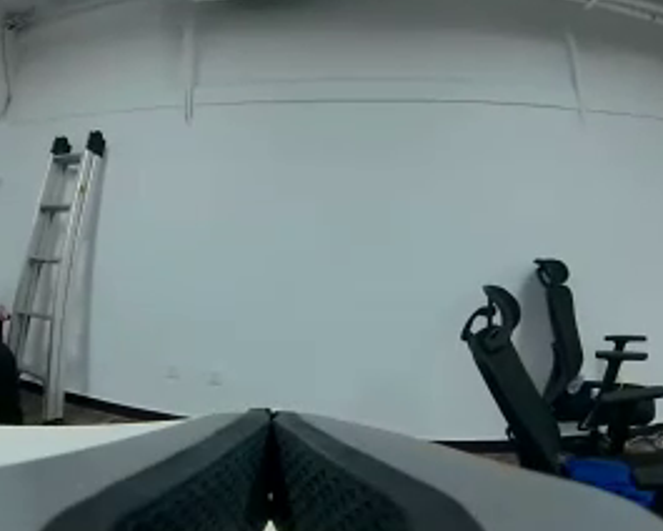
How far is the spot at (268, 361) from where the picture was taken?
Roughly 8.18 meters.
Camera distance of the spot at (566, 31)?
Roughly 8.27 meters.
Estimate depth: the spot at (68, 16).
Roughly 8.71 meters.
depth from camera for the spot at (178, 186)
Roughly 8.41 meters.
